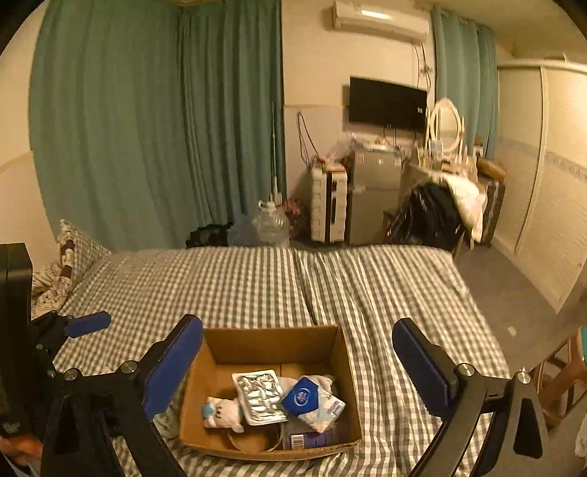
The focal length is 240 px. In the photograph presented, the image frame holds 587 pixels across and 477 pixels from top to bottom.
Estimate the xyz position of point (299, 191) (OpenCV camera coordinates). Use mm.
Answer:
(59, -440, 2214)

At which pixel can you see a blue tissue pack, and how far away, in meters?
[314, 404], 0.250 meters

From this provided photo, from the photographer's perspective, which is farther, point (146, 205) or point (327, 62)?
point (327, 62)

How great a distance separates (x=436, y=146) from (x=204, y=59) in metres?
2.29

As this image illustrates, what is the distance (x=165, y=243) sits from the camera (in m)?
1.63

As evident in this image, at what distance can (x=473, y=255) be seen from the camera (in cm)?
178.3

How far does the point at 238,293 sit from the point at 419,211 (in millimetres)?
1023

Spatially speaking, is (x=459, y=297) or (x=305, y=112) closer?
(x=459, y=297)

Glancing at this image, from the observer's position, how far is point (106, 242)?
1000 mm

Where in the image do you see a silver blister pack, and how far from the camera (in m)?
[260, 396], 0.275 m

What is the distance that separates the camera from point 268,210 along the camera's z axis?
5.514 ft

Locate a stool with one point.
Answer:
(569, 369)

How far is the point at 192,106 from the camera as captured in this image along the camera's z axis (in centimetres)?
182.0

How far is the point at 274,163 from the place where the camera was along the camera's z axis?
215.7 centimetres

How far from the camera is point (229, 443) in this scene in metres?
0.25

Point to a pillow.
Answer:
(63, 269)

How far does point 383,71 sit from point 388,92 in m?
0.23

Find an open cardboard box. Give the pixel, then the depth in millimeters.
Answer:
(275,344), 353 millimeters

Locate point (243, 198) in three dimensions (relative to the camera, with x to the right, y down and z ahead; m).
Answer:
(-0.485, -0.390, 2.276)

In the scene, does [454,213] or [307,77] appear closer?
[454,213]

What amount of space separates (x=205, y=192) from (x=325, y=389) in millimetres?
2264

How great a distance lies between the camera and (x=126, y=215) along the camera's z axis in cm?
117.1

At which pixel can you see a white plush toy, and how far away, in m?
[223,412], 0.250 m
